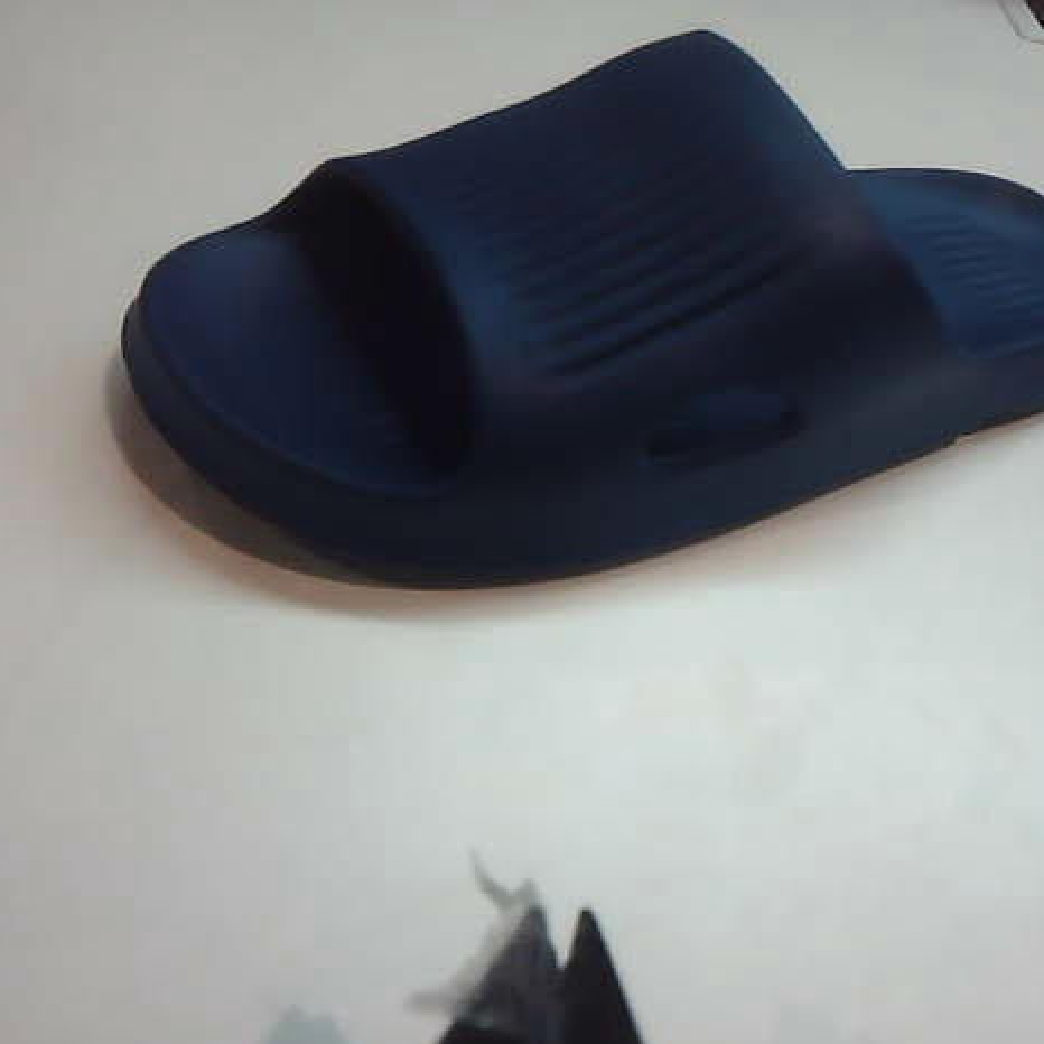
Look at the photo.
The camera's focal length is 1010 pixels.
object width the upright slipper (m) ... 0.107
